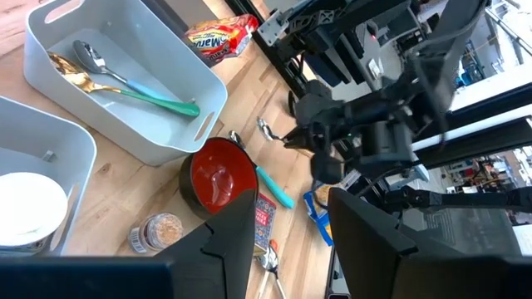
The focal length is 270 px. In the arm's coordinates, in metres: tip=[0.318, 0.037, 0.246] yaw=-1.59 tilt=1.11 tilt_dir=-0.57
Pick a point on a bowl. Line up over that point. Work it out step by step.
Bowl: pixel (217, 174)
Where the gripper would land: (91, 259)
Gap right in the image ≈ 0.119 m
Gap up in the image ≈ 0.125 m
Image right, in the arm's axes = (cos(yaw), sin(yaw)) = (cos(-1.59), sin(-1.59)) = (-0.019, -1.000)
Image up, in the arm's axes = (-sin(yaw), cos(yaw)) = (1.000, -0.019)
Move = gap right × image right + gap up × image up = 0.119 × (-0.019, -1.000) + 0.125 × (1.000, -0.019) = (0.123, -0.121) m
Goal = tip + move = (0.318, 0.037) + (0.123, -0.121) = (0.441, -0.084) m
Distance to move = √(0.123² + (-0.121)²) = 0.173 m
Lined up before moving (within 0.02 m)? 0.173 ≥ 0.02, so no
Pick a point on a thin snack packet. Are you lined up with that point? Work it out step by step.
Thin snack packet: pixel (220, 37)
Where the gripper would land: (91, 259)
Gap right in the image ≈ 0.052 m
Gap up in the image ≈ 0.295 m
Image right, in the arm's axes = (cos(yaw), sin(yaw)) = (cos(-1.59), sin(-1.59)) = (-0.019, -1.000)
Image up, in the arm's axes = (-sin(yaw), cos(yaw)) = (1.000, -0.019)
Move = gap right × image right + gap up × image up = 0.052 × (-0.019, -1.000) + 0.295 × (1.000, -0.019) = (0.294, -0.058) m
Goal = tip + move = (0.318, 0.037) + (0.294, -0.058) = (0.612, -0.021) m
Distance to move = √(0.294² + (-0.058)²) = 0.300 m
Lined up (within 0.02 m)? 0.300 ≥ 0.02, so no
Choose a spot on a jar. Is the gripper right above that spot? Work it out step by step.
Jar: pixel (158, 232)
Where the gripper would land: (91, 259)
Gap right in the image ≈ 0.040 m
Gap up in the image ≈ 0.025 m
Image right, in the arm's axes = (cos(yaw), sin(yaw)) = (cos(-1.59), sin(-1.59)) = (-0.019, -1.000)
Image up, in the arm's axes = (-sin(yaw), cos(yaw)) = (1.000, -0.019)
Move = gap right × image right + gap up × image up = 0.040 × (-0.019, -1.000) + 0.025 × (1.000, -0.019) = (0.024, -0.040) m
Goal = tip + move = (0.318, 0.037) + (0.024, -0.040) = (0.342, -0.003) m
Distance to move = √(0.024² + (-0.040)²) = 0.047 m
Lined up (within 0.02 m)? 0.047 ≥ 0.02, so no
